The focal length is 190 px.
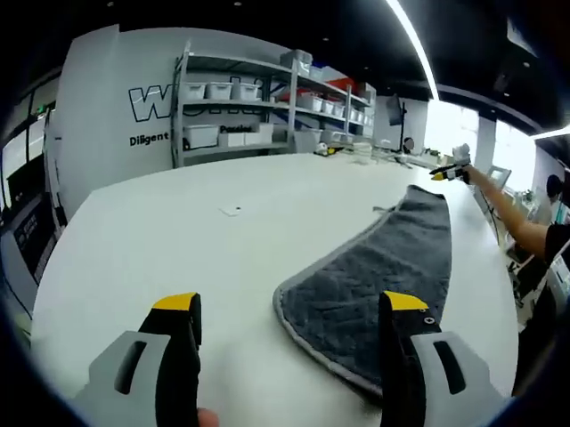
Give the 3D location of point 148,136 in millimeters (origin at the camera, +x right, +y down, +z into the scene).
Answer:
(-1717, -940, 1689)

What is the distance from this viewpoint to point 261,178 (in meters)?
0.622

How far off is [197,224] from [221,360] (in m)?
0.253

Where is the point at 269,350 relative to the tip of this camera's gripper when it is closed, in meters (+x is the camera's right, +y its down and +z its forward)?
(-0.014, 0.066, 0.004)

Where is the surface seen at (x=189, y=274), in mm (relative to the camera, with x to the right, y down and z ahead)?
(-124, 76, 203)

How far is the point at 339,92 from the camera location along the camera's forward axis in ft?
10.006

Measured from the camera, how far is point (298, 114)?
3.228 meters

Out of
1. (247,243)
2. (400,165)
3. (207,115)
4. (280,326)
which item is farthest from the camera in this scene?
(207,115)

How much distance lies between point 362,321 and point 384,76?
17.960ft

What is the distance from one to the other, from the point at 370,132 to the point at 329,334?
5.512 meters

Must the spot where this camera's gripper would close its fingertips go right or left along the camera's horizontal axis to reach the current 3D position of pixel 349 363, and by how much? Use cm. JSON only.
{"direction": "right", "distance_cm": 5.1}

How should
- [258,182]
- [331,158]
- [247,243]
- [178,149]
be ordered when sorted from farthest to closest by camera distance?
[178,149] > [331,158] > [258,182] > [247,243]

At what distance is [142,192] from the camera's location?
1.533 ft

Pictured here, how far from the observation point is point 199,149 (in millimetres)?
1918

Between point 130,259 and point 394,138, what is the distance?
6223 millimetres

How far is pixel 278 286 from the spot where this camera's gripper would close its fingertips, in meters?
0.071

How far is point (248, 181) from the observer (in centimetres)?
58.8

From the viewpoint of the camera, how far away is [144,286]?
16.8 centimetres

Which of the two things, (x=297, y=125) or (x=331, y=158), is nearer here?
(x=331, y=158)

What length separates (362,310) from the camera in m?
0.162

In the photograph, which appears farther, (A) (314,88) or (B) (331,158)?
(A) (314,88)

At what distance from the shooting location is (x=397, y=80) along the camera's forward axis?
3.532 m

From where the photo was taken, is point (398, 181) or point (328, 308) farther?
point (398, 181)

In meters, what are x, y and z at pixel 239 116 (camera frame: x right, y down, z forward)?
(-0.738, -1.433, 2.476)

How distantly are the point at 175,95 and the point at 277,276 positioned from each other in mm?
2508

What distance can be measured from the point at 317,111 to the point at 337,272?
10.140ft

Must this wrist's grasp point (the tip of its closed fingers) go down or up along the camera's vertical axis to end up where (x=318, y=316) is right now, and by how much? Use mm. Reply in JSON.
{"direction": "down", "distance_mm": 46}
